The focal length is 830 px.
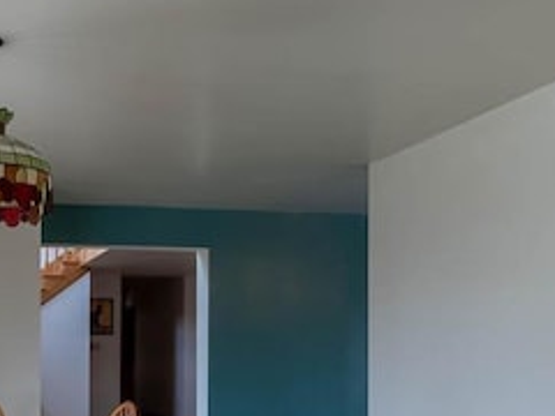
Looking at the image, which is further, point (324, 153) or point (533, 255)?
point (324, 153)

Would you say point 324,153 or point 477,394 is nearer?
point 477,394

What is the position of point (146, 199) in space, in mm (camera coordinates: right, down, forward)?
(-932, -55, 5837)

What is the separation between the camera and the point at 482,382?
3841mm

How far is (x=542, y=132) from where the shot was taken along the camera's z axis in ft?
11.9

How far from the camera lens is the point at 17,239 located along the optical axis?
5.14m

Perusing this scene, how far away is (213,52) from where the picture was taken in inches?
116

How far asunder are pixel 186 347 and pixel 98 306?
1385 millimetres

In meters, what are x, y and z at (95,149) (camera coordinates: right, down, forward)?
(-0.95, -0.31, 4.28)

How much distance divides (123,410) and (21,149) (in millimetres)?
1300

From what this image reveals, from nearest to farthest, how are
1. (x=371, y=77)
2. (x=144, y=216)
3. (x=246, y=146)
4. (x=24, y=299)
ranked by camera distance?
(x=371, y=77)
(x=246, y=146)
(x=24, y=299)
(x=144, y=216)

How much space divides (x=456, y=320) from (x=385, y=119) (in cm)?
101

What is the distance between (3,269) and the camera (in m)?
5.10

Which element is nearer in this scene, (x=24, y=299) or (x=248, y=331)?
(x=24, y=299)

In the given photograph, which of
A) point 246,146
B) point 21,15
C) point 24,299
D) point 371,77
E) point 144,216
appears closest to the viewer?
point 21,15

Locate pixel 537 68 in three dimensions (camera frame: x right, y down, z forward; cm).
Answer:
(94, -50, 336)

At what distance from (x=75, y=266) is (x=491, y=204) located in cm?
607

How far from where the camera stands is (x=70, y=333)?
9.75 m

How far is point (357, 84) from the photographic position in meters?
3.39

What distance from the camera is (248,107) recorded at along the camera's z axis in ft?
11.9

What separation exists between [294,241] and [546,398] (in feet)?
10.5

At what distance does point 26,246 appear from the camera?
516 cm

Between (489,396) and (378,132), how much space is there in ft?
4.39
